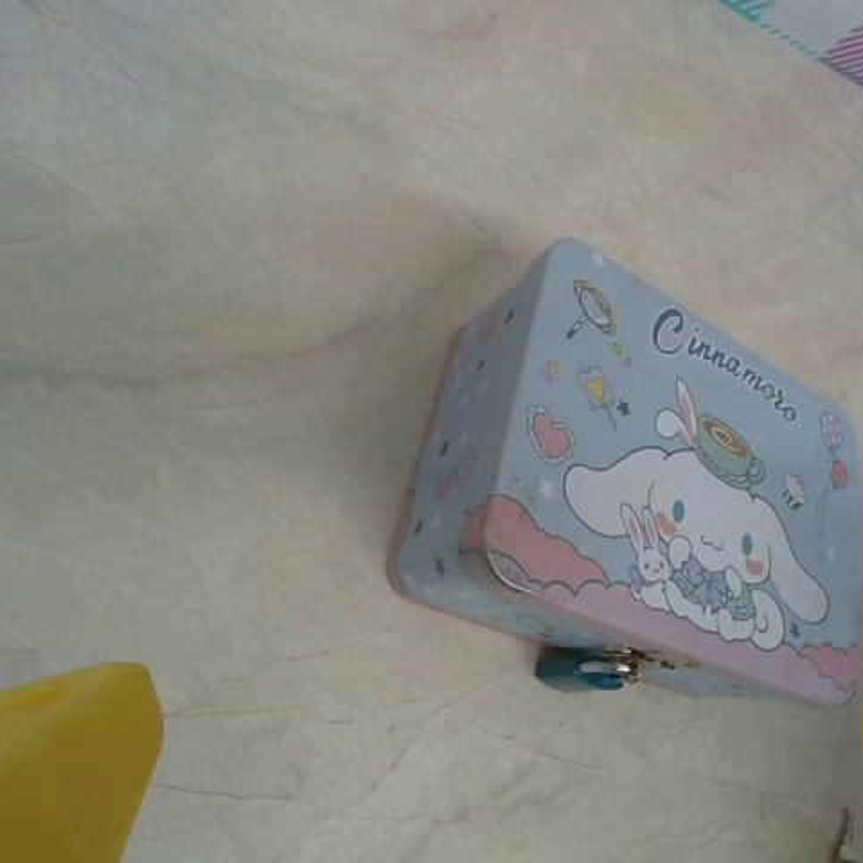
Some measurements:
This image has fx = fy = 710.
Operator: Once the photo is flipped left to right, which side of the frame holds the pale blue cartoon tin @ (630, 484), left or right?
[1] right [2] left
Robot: [2] left
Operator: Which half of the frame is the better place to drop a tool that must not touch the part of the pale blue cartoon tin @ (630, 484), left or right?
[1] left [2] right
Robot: [1] left
